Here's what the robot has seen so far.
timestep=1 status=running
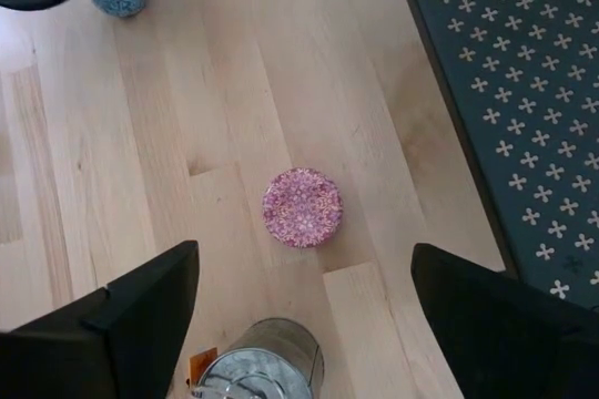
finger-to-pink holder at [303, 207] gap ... 16.5 cm
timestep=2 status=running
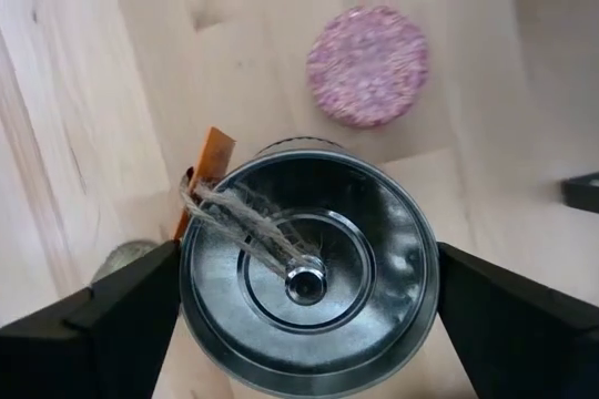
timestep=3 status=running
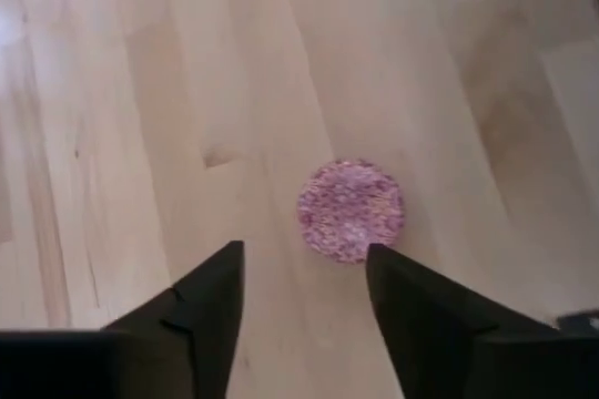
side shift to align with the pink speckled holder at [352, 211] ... right: 3.4 cm
